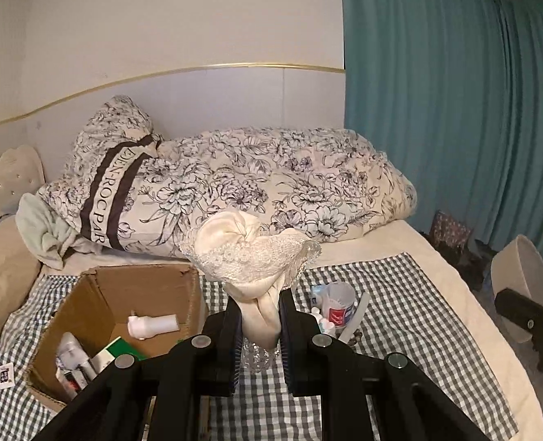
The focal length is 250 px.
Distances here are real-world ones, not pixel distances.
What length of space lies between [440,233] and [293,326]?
2.071m

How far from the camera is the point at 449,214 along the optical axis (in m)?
1.698

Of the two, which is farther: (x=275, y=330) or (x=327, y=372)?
(x=275, y=330)

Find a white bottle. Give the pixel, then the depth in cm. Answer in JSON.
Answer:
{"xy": [152, 324], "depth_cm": 39.8}

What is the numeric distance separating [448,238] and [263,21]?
1936mm

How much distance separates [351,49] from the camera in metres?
1.095

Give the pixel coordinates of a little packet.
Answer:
[4, 375]

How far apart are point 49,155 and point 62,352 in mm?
1630

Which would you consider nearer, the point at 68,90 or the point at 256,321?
the point at 256,321

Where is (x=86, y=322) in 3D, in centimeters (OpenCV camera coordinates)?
(-32.6, 18.0, 32.9)

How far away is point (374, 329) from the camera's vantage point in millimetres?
434

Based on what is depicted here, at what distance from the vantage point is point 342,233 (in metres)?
0.708

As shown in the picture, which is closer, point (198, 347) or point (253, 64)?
point (198, 347)

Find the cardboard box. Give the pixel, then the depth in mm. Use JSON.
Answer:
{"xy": [113, 309], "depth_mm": 410}

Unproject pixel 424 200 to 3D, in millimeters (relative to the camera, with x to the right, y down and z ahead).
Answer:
(1142, -155, 1624)

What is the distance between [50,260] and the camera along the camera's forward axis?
21.51 inches

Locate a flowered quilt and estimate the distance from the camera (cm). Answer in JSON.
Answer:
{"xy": [268, 183], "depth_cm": 72.8}

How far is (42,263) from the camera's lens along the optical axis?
556 mm

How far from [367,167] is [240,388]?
29.68 inches

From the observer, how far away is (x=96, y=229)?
1.803ft

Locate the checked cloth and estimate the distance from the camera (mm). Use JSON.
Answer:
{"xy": [411, 318], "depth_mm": 446}

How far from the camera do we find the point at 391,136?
1.361 meters
